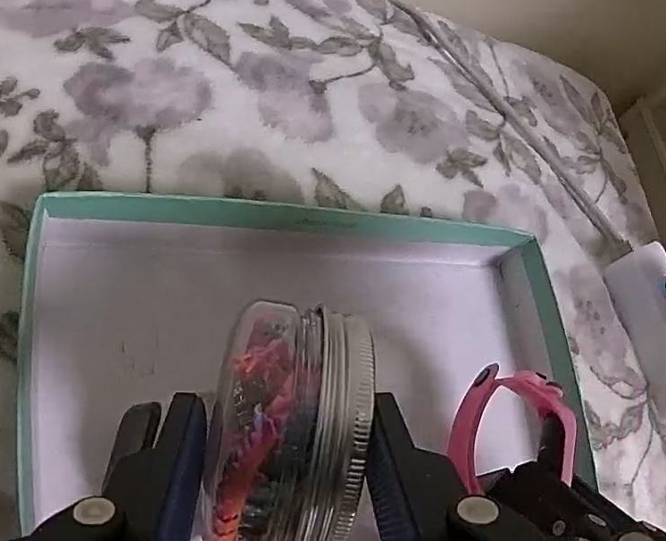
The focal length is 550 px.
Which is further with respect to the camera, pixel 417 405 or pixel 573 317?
pixel 573 317

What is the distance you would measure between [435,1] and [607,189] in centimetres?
20.1

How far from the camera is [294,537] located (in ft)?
0.33

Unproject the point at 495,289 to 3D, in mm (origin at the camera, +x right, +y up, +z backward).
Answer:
(86, -10, -283)

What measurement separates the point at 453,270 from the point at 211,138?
5.35 inches

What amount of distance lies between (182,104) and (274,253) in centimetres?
8.8

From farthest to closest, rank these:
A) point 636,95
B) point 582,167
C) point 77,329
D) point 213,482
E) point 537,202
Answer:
1. point 636,95
2. point 582,167
3. point 537,202
4. point 77,329
5. point 213,482

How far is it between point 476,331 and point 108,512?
219 mm

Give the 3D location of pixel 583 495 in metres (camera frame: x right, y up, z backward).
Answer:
(0.096, -0.083, -0.179)

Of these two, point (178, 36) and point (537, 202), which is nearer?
point (178, 36)

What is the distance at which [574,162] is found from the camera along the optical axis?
38.5cm

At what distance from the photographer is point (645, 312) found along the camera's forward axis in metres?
0.32

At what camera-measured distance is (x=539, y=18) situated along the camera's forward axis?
1.386ft

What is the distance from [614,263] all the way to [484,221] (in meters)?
0.11

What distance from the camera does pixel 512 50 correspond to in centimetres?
42.1

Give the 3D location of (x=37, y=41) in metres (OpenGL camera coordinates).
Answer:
(-0.143, 0.115, -0.226)

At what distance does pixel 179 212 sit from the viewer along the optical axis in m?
0.20

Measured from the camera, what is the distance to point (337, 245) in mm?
241

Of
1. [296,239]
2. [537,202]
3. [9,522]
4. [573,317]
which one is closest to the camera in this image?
[9,522]

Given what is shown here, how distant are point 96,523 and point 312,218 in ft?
0.54

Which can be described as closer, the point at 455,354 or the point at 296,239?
the point at 296,239

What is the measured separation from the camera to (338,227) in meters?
0.23

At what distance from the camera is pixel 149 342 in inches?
7.60
